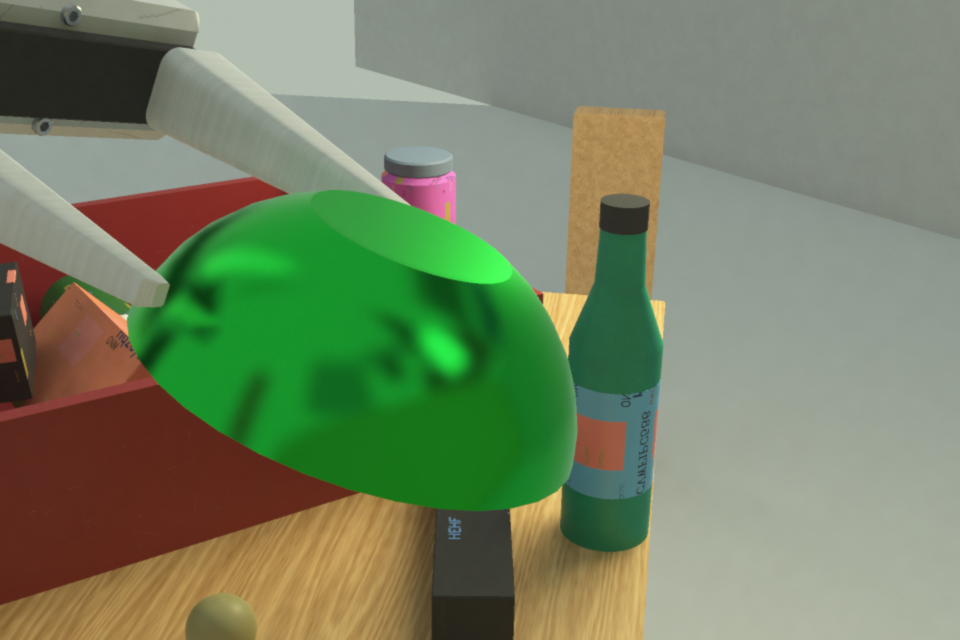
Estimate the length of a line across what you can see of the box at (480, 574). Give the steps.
Physical span ≈ 4.6 cm
Edge pixels: (433, 574), (513, 574)
Span in the image = 513 − 433 = 80 px
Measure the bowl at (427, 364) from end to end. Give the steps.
Physical span ≈ 7.6 cm
Edge pixels: (157, 269), (576, 416)
Span in the image = √((576 − 157)² + (416 − 269)²) = 444 px
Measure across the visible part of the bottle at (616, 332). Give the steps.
Physical span ≈ 23.6 cm
Edge pixels: (601, 551), (626, 194)
Span in the image = √((626 − 601)² + (551 − 194)²) = 358 px
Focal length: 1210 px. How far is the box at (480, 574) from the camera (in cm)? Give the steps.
Distance from the camera = focal length × physical span ÷ span in the image = 1210 × 4.6 ÷ 80 = 69.6 cm
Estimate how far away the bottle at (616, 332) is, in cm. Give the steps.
Distance from the camera = focal length × physical span ÷ span in the image = 1210 × 23.6 ÷ 358 = 79.8 cm
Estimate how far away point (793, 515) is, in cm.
223.0
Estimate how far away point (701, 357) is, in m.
2.88
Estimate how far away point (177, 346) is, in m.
0.19
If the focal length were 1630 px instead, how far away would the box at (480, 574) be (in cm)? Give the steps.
Distance from the camera = focal length × physical span ÷ span in the image = 1630 × 4.6 ÷ 80 = 93.7 cm
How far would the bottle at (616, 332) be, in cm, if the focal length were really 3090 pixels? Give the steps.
Distance from the camera = focal length × physical span ÷ span in the image = 3090 × 23.6 ÷ 358 = 203.7 cm
